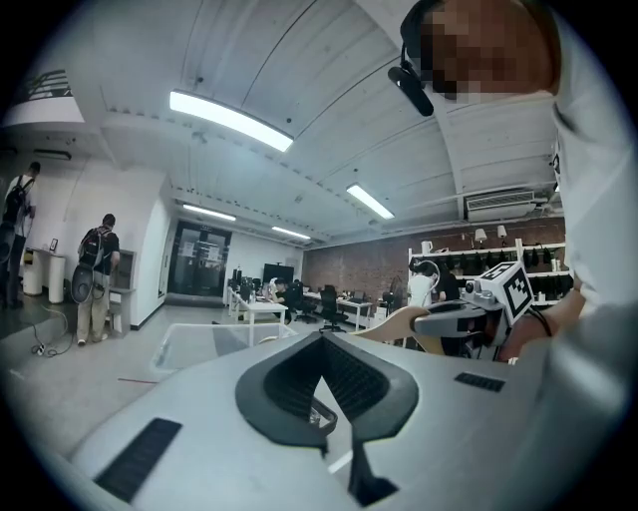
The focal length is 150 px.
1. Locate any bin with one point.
(189, 343)
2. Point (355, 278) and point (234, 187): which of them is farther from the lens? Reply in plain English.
Point (355, 278) is deeper.
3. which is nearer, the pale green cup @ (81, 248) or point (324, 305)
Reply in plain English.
I can't spot any pale green cup.
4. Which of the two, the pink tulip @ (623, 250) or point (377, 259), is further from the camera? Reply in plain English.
I can't find the pink tulip in this picture.
